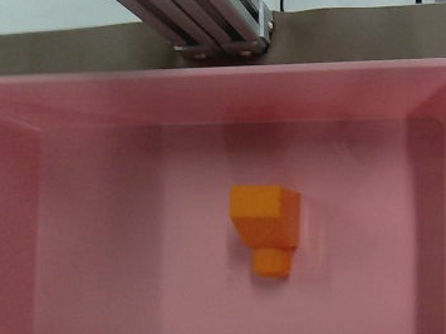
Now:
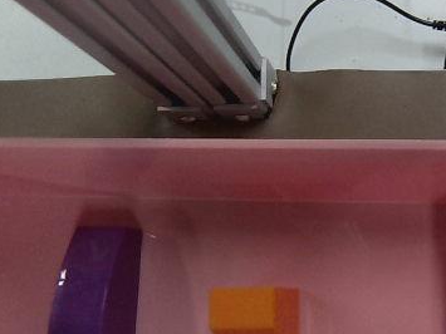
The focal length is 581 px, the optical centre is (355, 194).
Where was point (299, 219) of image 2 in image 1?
[296, 136]
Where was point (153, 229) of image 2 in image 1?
[177, 150]
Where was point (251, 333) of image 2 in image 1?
[261, 220]
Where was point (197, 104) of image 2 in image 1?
[208, 43]
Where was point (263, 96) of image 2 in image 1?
[261, 33]
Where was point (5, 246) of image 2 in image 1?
[54, 169]
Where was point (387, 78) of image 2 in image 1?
[364, 13]
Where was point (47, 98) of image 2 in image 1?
[77, 44]
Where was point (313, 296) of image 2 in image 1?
[310, 198]
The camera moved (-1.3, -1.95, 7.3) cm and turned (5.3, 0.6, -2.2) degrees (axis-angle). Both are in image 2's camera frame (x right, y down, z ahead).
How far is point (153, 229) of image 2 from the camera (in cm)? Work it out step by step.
Match in image 1: (177, 150)
Lens distortion: small
With the camera's turn undone = (177, 150) rotated by (-5.3, -0.6, 2.2) degrees = (172, 197)
Parallax in y = 197 − 229 = -32 px
Pixels from centre = 197 − 194 = 3 px
Depth = (focal length × move down − pixels from centre × move ahead) / parallax = (581 × (-1.95) − 3 × 7.3) / (-32) = (-1132.95 − 21.9) / (-32) = -1154.85 / (-32) = 36.1 cm
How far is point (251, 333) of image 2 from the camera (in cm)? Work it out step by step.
Match in image 1: (261, 220)
Lens distortion: small
With the camera's turn undone = (261, 220) rotated by (-5.3, -0.6, 2.2) degrees = (252, 271)
Parallax in y = 271 − 333 = -62 px
Pixels from centre = 271 − 194 = 77 px
Depth = (focal length × move down − pixels from centre × move ahead) / parallax = (581 × (-1.95) − 77 × 7.3) / (-62) = (-1132.95 − 562.1) / (-62) = -1695.05 / (-62) = 27.3 cm
